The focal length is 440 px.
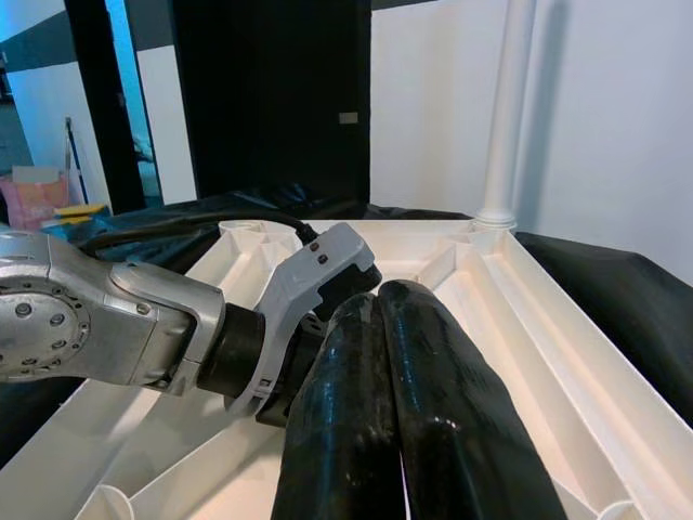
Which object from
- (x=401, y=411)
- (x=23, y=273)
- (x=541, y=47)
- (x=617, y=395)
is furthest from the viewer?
(x=541, y=47)

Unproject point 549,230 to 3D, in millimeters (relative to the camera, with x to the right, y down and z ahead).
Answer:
(317, -39, 683)

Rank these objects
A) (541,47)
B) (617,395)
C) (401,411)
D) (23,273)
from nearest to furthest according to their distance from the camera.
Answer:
1. (401,411)
2. (23,273)
3. (617,395)
4. (541,47)

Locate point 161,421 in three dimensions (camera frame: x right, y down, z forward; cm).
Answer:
(-11.1, 9.9, 26.0)

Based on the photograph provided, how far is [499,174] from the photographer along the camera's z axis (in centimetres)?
60.9

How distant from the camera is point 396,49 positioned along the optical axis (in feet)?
2.777

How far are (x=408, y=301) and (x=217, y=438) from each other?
0.208 metres

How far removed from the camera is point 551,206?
0.678m

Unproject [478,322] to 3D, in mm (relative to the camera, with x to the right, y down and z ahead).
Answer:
(123, 63, 412)

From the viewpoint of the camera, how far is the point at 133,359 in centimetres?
20.6

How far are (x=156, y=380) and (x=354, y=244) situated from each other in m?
0.121

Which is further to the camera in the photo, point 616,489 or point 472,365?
point 616,489

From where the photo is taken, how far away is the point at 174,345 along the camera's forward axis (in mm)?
212

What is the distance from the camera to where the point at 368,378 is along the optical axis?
0.215 ft

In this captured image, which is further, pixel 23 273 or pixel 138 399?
pixel 138 399

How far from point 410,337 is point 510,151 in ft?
1.945

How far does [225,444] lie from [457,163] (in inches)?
26.51

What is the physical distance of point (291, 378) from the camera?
23.3cm

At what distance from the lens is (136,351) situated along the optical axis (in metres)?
0.205

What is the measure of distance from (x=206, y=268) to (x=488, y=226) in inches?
14.08

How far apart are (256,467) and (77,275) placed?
0.151 meters

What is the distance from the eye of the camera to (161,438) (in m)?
0.255

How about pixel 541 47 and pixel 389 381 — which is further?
pixel 541 47
